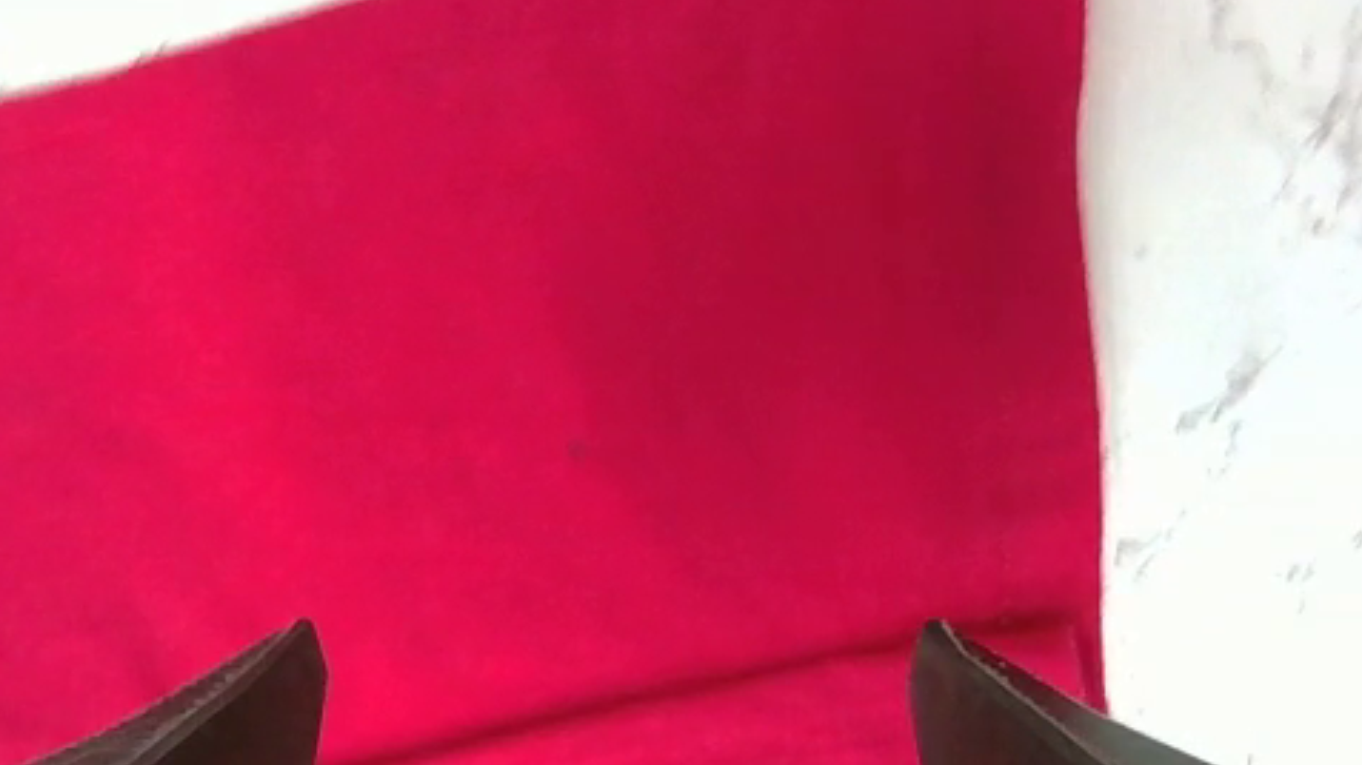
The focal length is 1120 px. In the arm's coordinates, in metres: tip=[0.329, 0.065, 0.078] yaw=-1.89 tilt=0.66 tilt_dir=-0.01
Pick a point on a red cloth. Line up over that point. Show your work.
Red cloth: pixel (578, 318)
Spot straight below the gripper: (692, 536)
Offset right in the picture ≈ -0.021 m
Offset up in the picture ≈ 0.039 m
Picture right, in the arm's axes = (cos(yaw), sin(yaw)) = (cos(-1.89), sin(-1.89)) = (-0.314, -0.949)
Picture up, in the arm's axes = (-sin(yaw), cos(yaw)) = (0.949, -0.314)
Move = offset right × picture right + offset up × picture up = -0.021 × (-0.314, -0.949) + 0.039 × (0.949, -0.314) = (0.044, 0.008) m
New position = tip + move = (0.329, 0.065) + (0.044, 0.008) = (0.373, 0.073) m
Distance to move = √(0.044² + 0.008²) = 0.045 m
Lined up before the move (within 0.02 m)? 0.045 ≥ 0.02, so no
